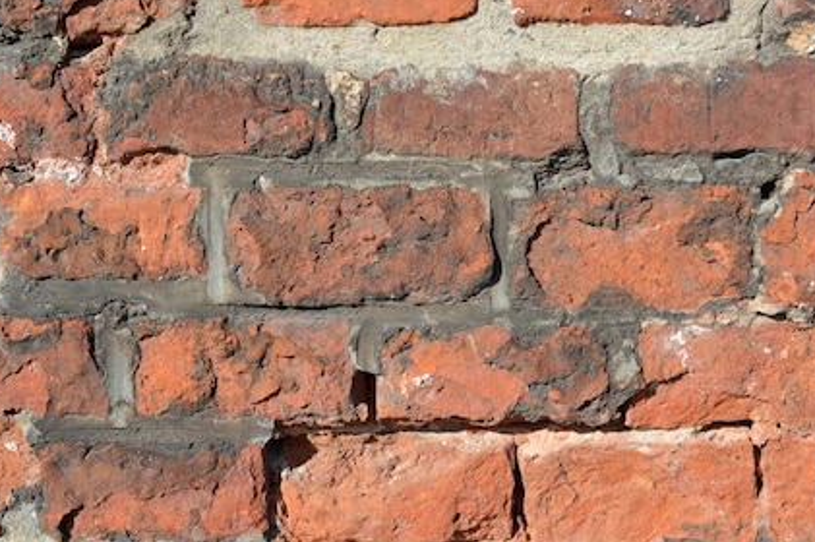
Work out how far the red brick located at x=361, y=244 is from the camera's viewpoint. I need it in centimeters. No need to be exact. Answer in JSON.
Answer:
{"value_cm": 100}
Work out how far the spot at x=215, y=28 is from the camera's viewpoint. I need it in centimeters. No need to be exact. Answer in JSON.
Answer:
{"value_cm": 102}
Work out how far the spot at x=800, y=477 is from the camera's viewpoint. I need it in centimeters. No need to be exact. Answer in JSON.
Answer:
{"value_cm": 101}
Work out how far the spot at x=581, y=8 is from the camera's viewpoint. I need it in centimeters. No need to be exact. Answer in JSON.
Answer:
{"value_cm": 101}
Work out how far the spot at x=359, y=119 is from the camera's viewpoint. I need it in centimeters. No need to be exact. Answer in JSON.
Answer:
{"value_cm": 101}
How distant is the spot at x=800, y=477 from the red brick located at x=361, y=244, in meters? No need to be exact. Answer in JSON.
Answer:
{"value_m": 0.28}
